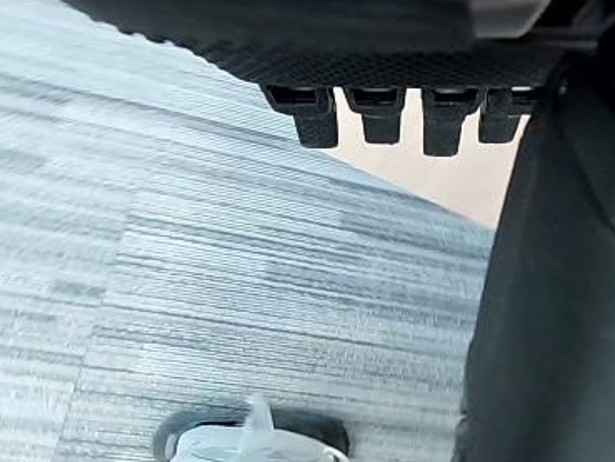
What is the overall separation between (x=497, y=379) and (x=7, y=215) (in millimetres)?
641

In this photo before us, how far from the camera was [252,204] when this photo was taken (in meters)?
0.629

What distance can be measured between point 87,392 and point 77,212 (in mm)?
192

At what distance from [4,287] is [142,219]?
5.63 inches

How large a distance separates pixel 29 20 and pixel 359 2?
73.4 cm

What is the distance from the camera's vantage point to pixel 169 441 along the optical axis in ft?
1.825

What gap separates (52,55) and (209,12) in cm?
69.0

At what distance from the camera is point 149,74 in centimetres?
66.3

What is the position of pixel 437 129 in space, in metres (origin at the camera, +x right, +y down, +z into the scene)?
(0.033, -0.026, 0.124)

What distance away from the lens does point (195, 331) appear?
588 mm

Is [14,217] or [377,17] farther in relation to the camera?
[14,217]

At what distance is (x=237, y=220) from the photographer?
2.045 ft

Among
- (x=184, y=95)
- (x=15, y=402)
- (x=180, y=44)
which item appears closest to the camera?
(x=180, y=44)

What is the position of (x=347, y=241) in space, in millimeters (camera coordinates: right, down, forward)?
(50, 12, 625)

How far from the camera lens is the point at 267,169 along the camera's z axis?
0.642 m

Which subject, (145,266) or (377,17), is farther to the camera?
(145,266)

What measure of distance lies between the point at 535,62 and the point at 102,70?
676 millimetres

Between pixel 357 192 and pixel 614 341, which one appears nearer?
pixel 614 341

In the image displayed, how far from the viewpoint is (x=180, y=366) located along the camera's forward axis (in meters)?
0.577

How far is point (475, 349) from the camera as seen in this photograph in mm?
68

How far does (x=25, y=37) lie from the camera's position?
0.663 metres

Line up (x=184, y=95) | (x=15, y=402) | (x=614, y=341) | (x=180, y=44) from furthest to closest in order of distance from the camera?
(x=184, y=95)
(x=15, y=402)
(x=180, y=44)
(x=614, y=341)

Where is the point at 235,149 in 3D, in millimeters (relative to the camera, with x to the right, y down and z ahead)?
(-85, -101, 646)
